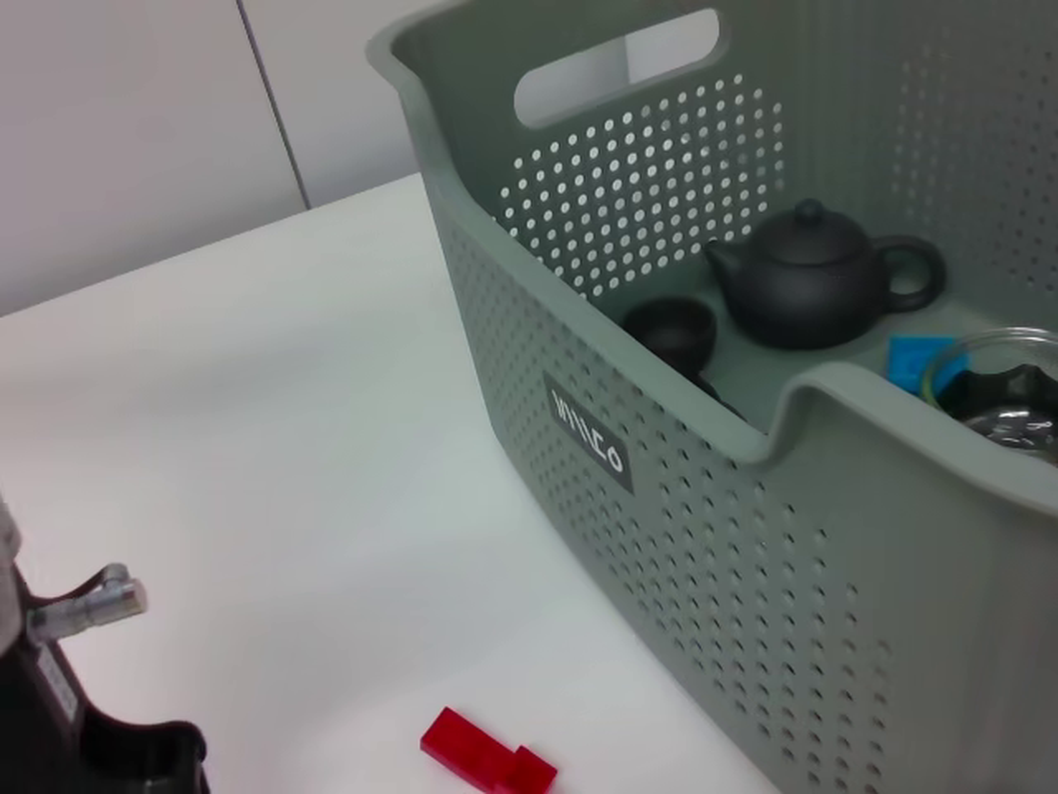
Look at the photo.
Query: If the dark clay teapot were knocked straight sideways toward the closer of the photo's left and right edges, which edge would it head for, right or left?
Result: right
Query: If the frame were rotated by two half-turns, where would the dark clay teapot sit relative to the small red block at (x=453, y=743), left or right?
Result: right
